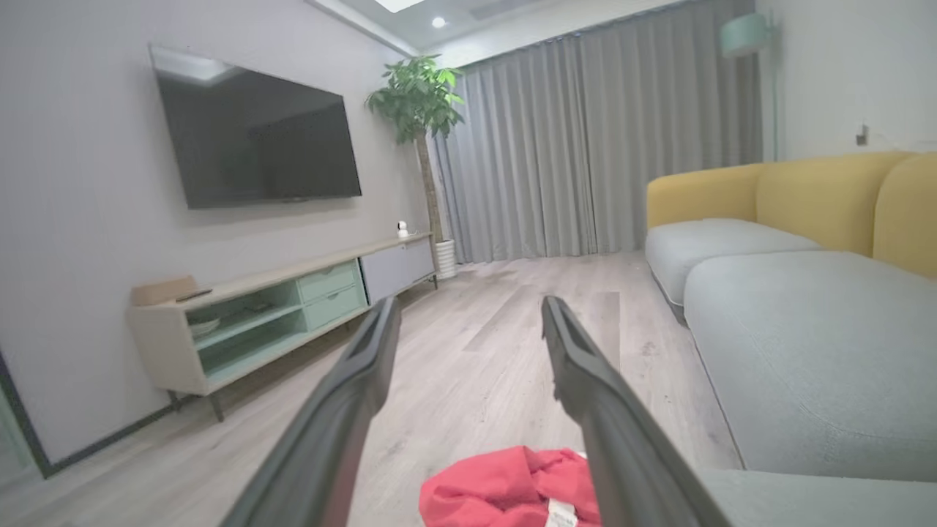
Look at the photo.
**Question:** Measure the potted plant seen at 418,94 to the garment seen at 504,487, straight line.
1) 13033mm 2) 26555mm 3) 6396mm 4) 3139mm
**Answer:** 4)

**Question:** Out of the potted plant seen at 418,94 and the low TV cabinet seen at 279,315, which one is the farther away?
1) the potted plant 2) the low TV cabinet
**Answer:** 1)

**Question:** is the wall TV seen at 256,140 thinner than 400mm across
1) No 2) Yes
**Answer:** 1)

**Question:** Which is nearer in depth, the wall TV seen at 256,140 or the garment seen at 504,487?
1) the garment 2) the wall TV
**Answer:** 1)

